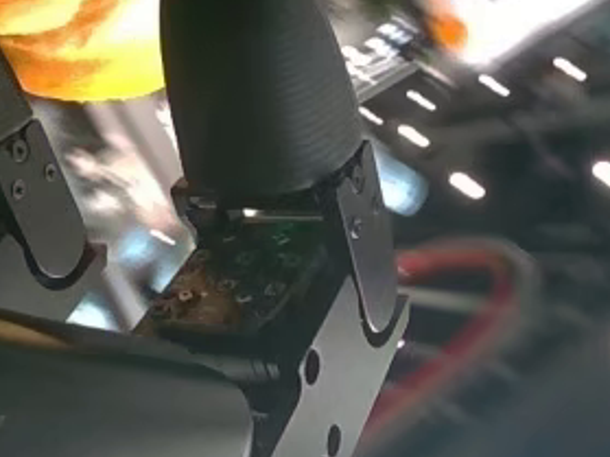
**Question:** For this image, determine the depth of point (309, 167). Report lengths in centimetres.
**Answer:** approximately 11.4 cm

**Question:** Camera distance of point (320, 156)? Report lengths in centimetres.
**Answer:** approximately 11.4 cm

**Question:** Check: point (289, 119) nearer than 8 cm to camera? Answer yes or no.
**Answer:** no

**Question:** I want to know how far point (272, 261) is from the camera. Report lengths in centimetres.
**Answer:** approximately 11.1 cm

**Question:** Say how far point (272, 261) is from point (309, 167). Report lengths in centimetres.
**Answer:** approximately 1.4 cm

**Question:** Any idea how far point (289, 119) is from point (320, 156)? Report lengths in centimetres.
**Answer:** approximately 0.7 cm

